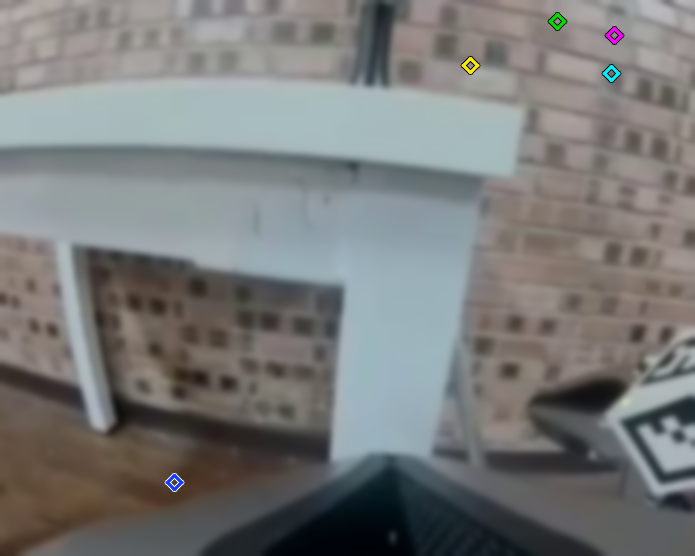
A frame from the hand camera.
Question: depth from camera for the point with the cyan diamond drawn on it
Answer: Depth: 60.2 centimetres.

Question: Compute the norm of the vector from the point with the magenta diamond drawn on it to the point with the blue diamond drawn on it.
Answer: ~140.3 centimetres

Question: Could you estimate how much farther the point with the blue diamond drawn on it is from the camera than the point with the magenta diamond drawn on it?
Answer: It's 22.9 centimetres farther away.

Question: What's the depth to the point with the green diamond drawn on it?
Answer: The depth is 58.9 centimetres.

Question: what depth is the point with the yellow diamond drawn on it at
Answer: Roughly 64.0 centimetres from the viewpoint.

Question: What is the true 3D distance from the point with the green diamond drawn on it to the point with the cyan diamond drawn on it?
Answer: That's roughly 15.8 centimetres.

